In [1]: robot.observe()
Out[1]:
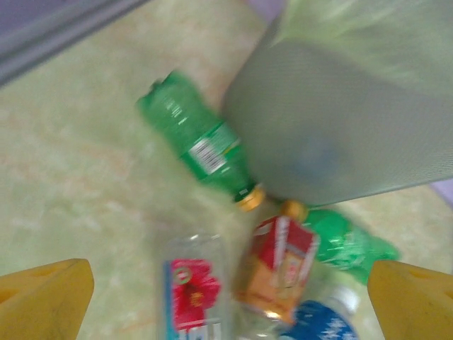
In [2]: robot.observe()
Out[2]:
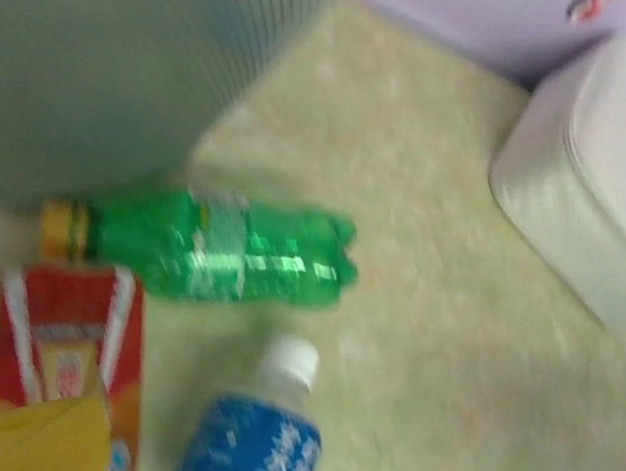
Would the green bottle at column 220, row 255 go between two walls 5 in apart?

yes

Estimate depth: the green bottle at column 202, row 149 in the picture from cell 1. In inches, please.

10.3 in

